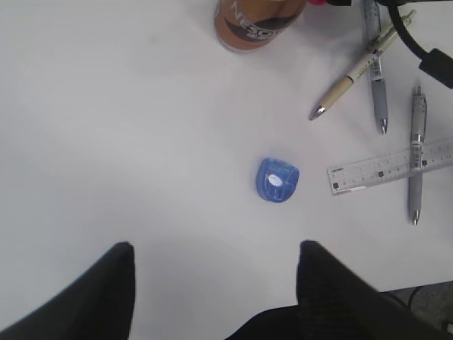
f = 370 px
Along the approach vector, what's the offset from the TCP to the blue pencil sharpener at (x=276, y=182)? -> about 22.3 cm
Which is nearer the fingertip pads, the grey pen at (x=419, y=106) or the coffee at (x=248, y=24)? -> the coffee
Do I correct left or right to get aligned with the blue pencil sharpener at (x=276, y=182)? -> right
